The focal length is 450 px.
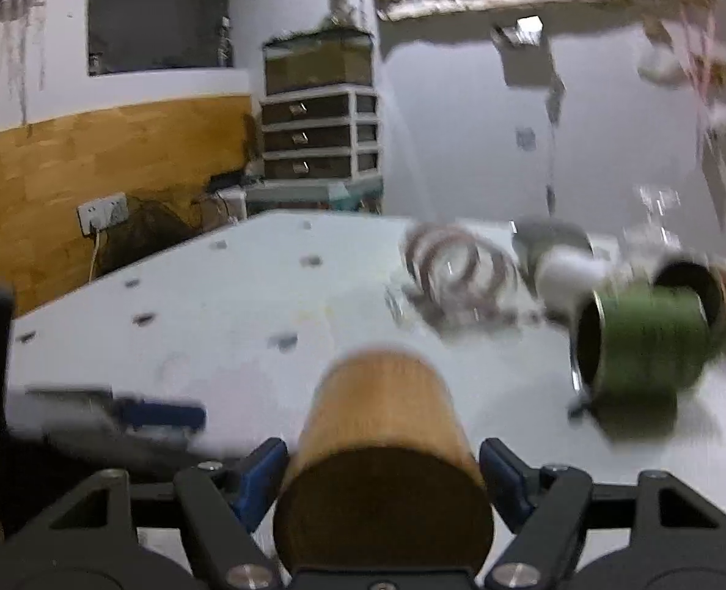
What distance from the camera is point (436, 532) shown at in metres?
0.095

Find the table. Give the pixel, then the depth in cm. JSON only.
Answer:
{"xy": [255, 324], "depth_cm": 43.1}

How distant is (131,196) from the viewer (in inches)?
48.21

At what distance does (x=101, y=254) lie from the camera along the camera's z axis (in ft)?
3.652

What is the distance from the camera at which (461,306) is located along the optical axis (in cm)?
40.6

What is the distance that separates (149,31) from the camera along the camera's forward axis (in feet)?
3.984

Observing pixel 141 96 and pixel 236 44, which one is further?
pixel 236 44

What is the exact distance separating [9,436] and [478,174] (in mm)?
1334

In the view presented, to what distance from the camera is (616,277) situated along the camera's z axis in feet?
1.086

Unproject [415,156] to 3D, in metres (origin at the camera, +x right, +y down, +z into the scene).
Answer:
(0.160, -0.437, 1.382)

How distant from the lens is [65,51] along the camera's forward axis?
36.48 inches

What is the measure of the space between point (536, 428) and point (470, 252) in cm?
17.9

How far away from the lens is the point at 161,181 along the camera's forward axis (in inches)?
51.67

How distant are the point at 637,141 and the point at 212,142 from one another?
4.407 ft

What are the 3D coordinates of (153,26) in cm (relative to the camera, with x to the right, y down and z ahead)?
(-71.2, -91.8, 122.2)

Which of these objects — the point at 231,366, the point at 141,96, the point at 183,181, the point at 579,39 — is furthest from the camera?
the point at 183,181

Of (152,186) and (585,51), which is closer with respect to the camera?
(585,51)

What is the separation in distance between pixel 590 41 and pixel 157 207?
1242 mm
